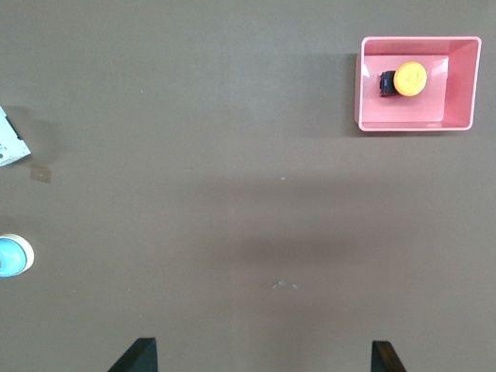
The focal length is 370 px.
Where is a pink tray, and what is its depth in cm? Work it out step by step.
Pixel: (443, 107)
Opposite edges: (355, 84), (475, 84)
Apparent size = 475 - 355 = 120 px
True size ≈ 15.1 cm
Depth = focal length · true size / apparent size = 370 · 15.1 / 120 = 46.6 cm
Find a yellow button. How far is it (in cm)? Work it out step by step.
Pixel: (409, 76)
Opposite edges: (410, 61), (410, 95)
Apparent size = 95 - 61 = 34 px
True size ≈ 3.9 cm
Depth = focal length · true size / apparent size = 370 · 3.9 / 34 = 42.4 cm
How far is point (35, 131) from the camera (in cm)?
51.4
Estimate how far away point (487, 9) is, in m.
0.489
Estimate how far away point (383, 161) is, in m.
0.538
